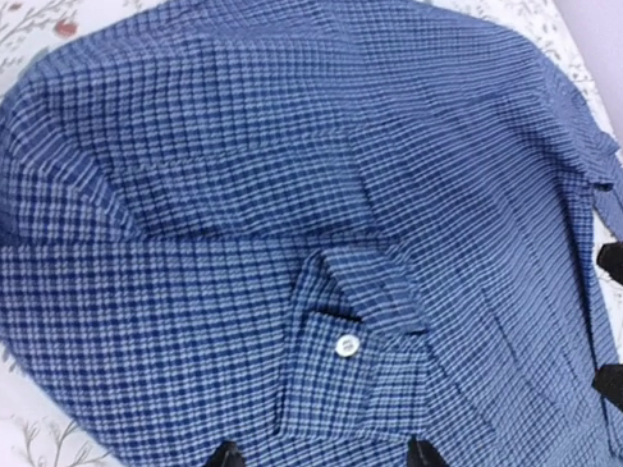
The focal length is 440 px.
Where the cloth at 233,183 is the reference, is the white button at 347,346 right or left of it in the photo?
right

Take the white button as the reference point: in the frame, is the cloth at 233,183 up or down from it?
up

